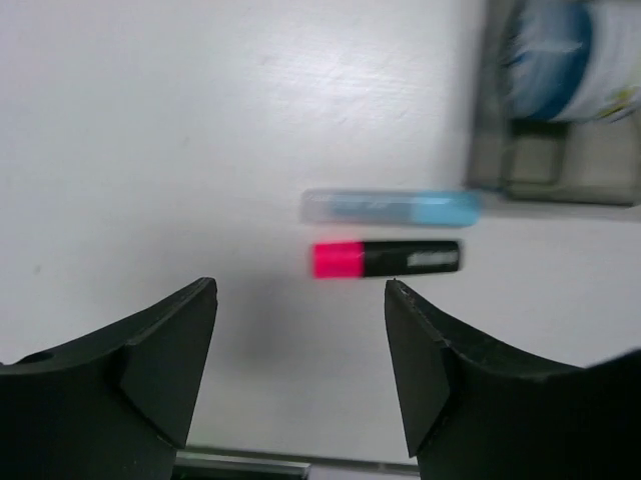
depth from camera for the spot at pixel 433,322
Its depth is about 9.9 cm.
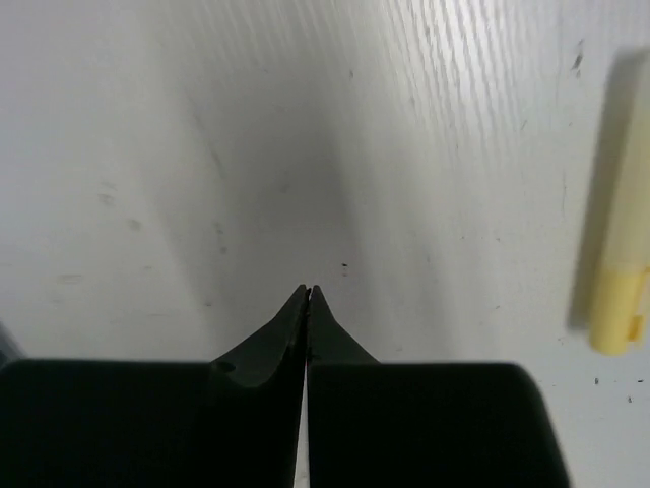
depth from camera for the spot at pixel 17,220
Its depth is about 18.5 cm.
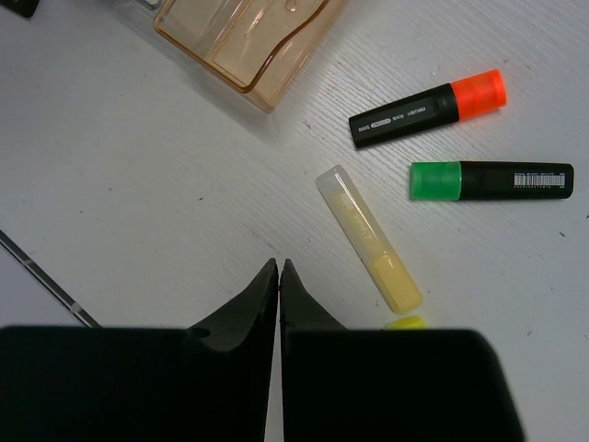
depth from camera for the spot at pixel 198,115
Its depth is about 29.1 cm.
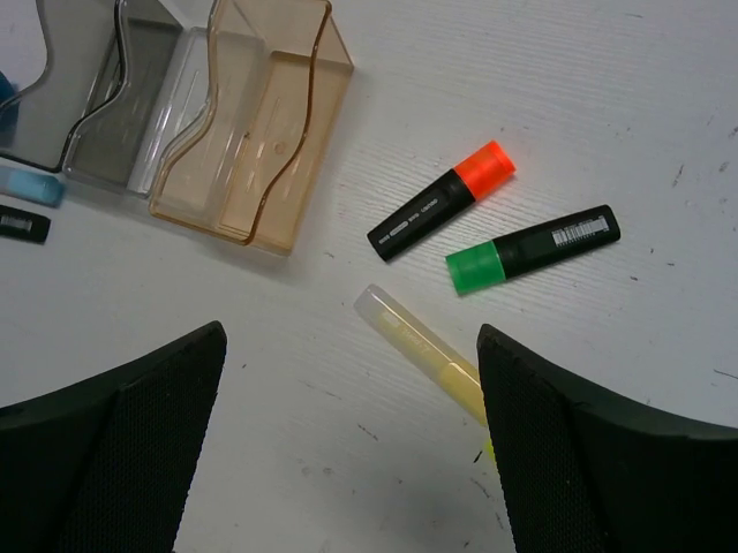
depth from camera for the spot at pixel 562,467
Its depth is about 8.5 cm.
